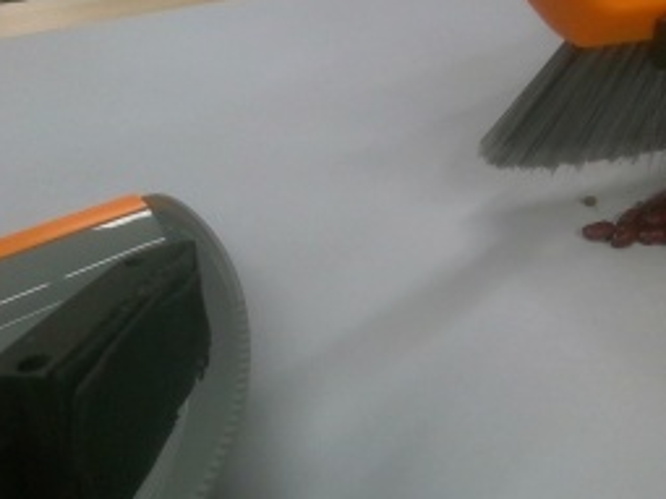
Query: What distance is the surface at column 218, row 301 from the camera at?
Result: The distance from the camera to the surface at column 218, row 301 is 17.3 cm.
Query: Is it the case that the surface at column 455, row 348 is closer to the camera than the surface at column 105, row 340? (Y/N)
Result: N
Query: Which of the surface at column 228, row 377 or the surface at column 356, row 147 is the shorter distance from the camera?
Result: Of the surface at column 228, row 377 and the surface at column 356, row 147, the shallower in depth is the surface at column 228, row 377.
